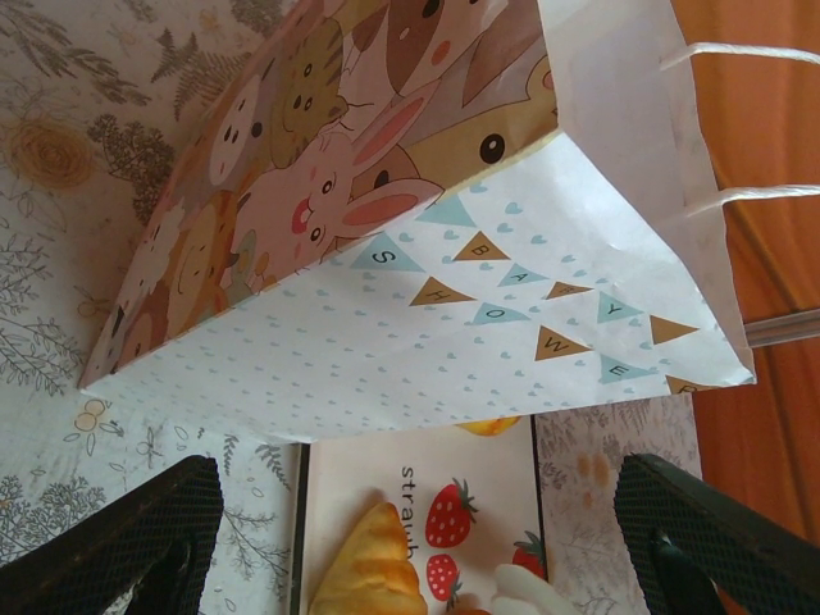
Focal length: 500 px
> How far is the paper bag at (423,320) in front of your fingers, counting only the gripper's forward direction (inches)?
about 2.2 in
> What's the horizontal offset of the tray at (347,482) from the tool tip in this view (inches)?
left 1.8 in
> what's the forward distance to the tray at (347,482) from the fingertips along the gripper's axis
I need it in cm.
about 18.2 cm
